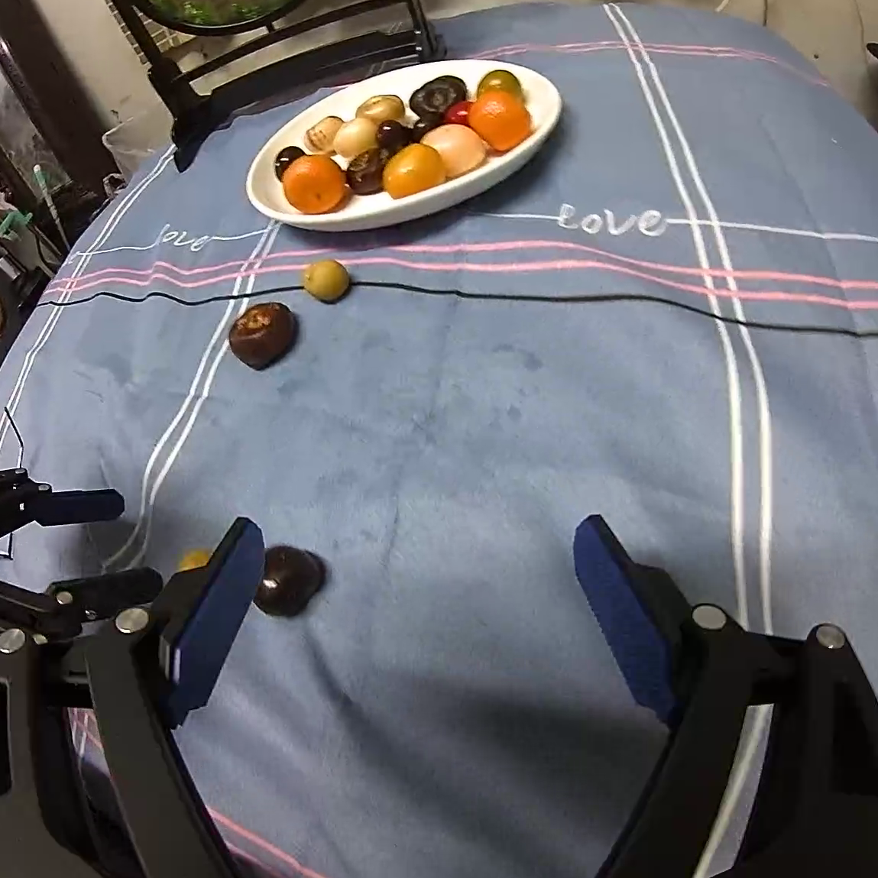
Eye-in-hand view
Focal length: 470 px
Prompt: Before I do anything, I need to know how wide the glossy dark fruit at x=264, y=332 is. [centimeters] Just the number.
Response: 4.3

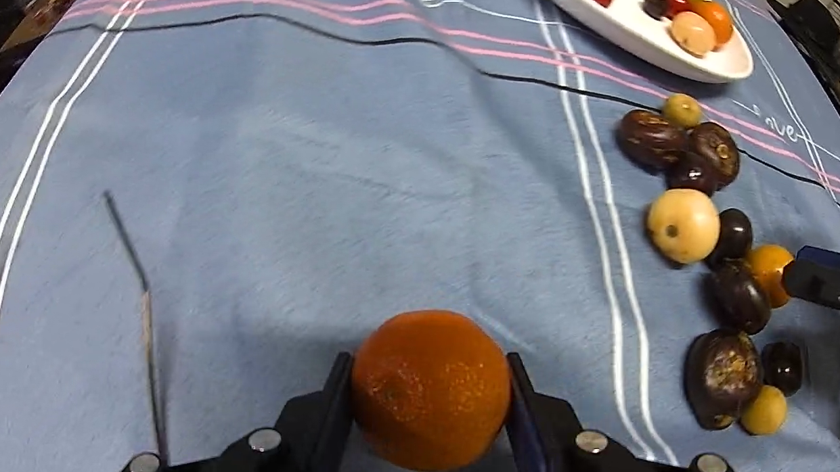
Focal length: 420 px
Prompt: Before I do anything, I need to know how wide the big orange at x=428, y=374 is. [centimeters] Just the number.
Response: 4.0

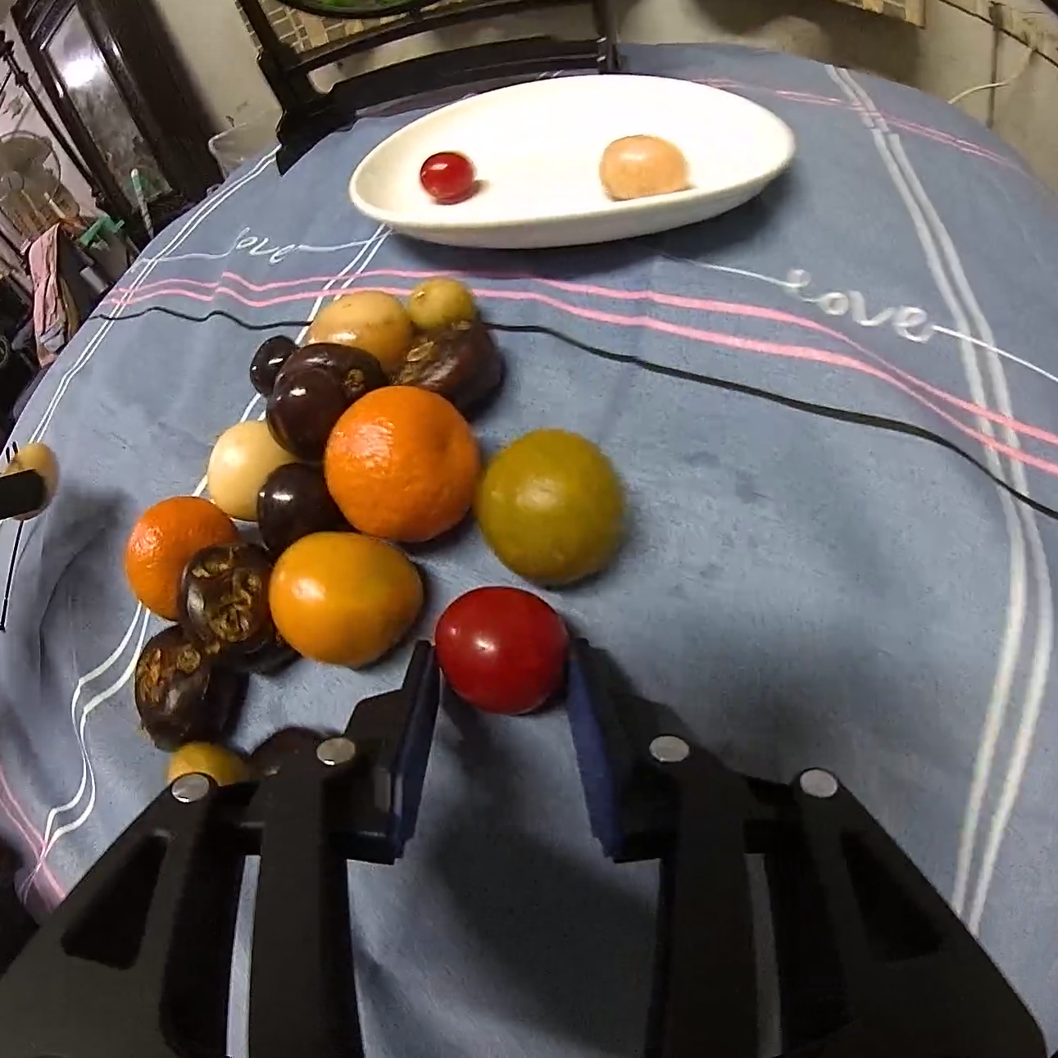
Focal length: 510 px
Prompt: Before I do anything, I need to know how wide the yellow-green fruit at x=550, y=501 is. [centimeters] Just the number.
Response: 3.6

